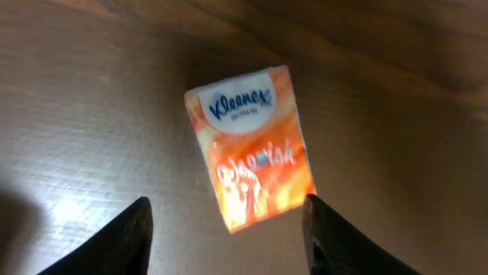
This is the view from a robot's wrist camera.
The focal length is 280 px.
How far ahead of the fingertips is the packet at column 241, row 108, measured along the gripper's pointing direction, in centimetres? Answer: The packet at column 241, row 108 is 5.0 centimetres ahead.
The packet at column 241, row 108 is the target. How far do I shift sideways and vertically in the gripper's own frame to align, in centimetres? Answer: Shift 0.8 centimetres to the right and 2.1 centimetres up.
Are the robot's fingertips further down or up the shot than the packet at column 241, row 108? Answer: The robot's fingertips are further down in the shot.
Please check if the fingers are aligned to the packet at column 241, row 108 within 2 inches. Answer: yes
